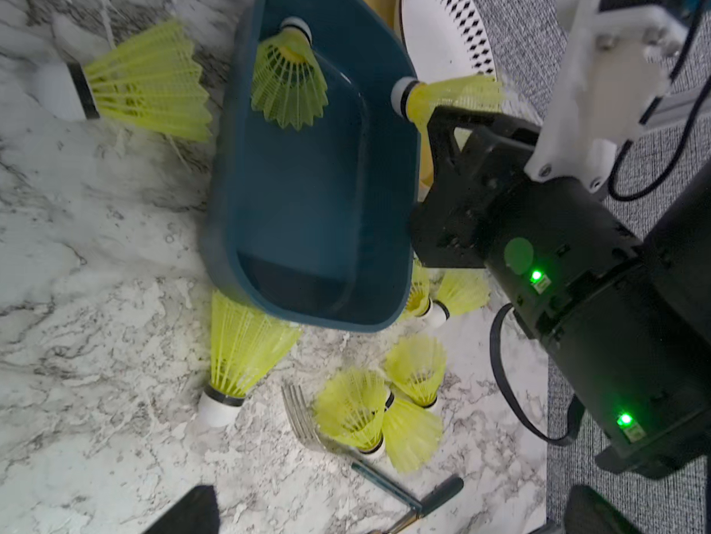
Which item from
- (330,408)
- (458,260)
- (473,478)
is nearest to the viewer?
(458,260)

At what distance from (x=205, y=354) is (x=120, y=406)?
2.15 inches

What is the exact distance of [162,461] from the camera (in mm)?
246

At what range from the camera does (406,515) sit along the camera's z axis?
39.0cm

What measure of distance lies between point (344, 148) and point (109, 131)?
189mm

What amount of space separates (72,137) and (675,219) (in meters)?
0.286

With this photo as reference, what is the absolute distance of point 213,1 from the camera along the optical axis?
29.9 centimetres

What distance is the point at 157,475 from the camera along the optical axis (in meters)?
0.243

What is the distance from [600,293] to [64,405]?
266 mm

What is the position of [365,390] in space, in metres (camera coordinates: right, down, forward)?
(0.011, 0.104, 0.340)

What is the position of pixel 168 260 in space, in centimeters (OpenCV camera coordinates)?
(-12.0, -0.3, 26.0)

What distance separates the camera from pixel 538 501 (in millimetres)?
611

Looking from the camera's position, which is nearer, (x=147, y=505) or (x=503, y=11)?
(x=147, y=505)

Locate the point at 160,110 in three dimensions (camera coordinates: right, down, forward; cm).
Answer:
(-10.8, -8.2, 23.0)

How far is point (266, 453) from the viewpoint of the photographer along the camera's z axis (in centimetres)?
29.3

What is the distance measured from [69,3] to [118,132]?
2.65 inches

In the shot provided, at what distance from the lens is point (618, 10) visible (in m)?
0.129

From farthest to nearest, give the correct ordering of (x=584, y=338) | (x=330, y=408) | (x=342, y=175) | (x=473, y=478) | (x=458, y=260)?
(x=473, y=478), (x=342, y=175), (x=330, y=408), (x=458, y=260), (x=584, y=338)

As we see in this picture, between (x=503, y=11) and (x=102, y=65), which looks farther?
(x=503, y=11)

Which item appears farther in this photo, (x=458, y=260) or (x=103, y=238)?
(x=103, y=238)

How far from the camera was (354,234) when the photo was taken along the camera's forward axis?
369 mm

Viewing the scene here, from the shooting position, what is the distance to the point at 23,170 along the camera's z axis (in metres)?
0.218

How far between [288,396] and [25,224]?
19.2 centimetres
